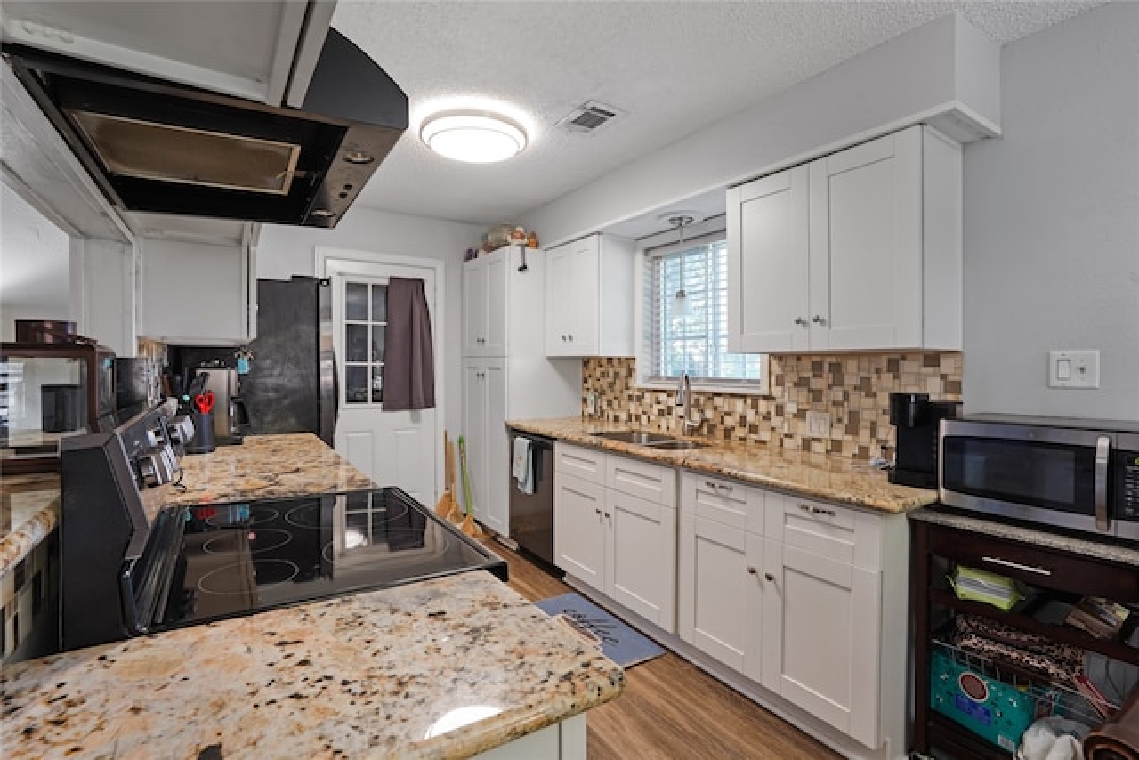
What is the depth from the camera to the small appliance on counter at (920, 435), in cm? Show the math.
Edge pixels: (925, 393), (926, 489)
True span across the view ≈ 32.6 cm
Span in the image = √((926 − 925)² + (489 − 393)²) = 96 px
Focal length ≈ 570 px
Depth = focal length × true span ÷ span in the image = 570 × 32.6 ÷ 96 = 193.6 cm
